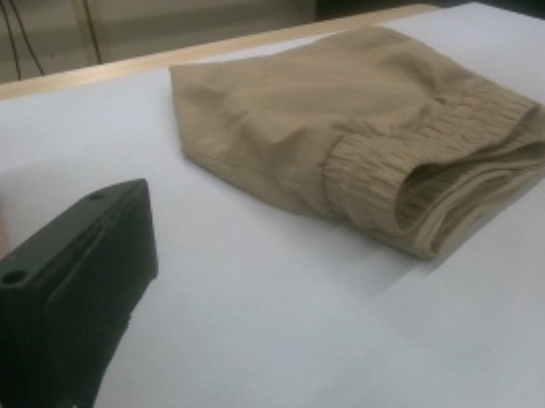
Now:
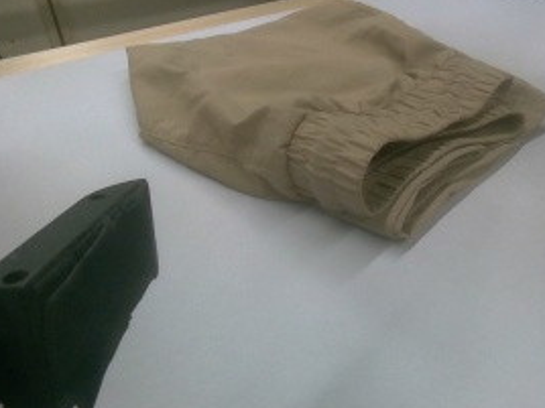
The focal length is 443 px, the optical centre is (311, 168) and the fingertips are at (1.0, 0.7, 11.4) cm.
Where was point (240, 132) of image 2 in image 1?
[279, 151]
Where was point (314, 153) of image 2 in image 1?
[349, 172]
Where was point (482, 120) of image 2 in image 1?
[509, 147]
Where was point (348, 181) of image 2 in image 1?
[381, 200]
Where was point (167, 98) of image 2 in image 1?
[207, 116]
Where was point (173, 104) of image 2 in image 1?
[213, 122]
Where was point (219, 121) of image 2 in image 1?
[258, 139]
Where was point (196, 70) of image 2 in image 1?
[235, 90]
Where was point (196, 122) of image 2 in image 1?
[235, 140]
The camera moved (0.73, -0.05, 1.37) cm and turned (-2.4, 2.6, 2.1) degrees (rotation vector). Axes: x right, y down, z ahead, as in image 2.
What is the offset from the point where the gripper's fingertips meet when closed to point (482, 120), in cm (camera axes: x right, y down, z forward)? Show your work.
Match in image 1: (509, 147)
Lens distortion: small
With the camera's turn undone = (509, 147) rotated by (2.4, -2.6, -2.1) degrees = (485, 122)
Disparity in x = 485 - 482 = 3 px, too small to triangulate
Estimated depth ≈ 27.0 cm
Right of the camera = (x - centre x) · depth / focal length = (482 - 311) · 27.0 / 443 = 10.4 cm
Down from the camera = (y - centre y) · depth / focal length = (120 - 168) · 27.0 / 443 = -2.9 cm
Offset = (right, down, depth) - fingertips = (10.4, -2.9, 27.0) - (1.0, 0.7, 11.4) = (9.4, -3.6, 15.6) cm
Would the fingertips close on that exact spot? no
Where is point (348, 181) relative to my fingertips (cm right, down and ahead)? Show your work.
Match in image 1: (381, 200)
Lens distortion: small
With the camera's turn undone = (381, 200) rotated by (2.4, -2.6, -2.1) degrees = (361, 179)
Disparity in x = 361 - 348 = 13 px
Pixels from centre = 361 - 311 = 50 px
Depth = (focal length · move right - pixels from centre · move ahead) / disparity = (443 · 0.73 - 50 · 1.37) / 13 = (323.39 - 68.5) / 13 = 254.89 / 13 = 19.6 cm
Right of the camera = (x - centre x) · depth / focal length = (348 - 311) · 19.6 / 443 = 1.6 cm
Down from the camera = (y - centre y) · depth / focal length = (181 - 168) · 19.6 / 443 = 0.6 cm
Offset = (right, down, depth) - fingertips = (1.6, 0.6, 19.6) - (1.0, 0.7, 11.4) = (0.6, -0.1, 8.2) cm
Would the fingertips close on that exact spot? no
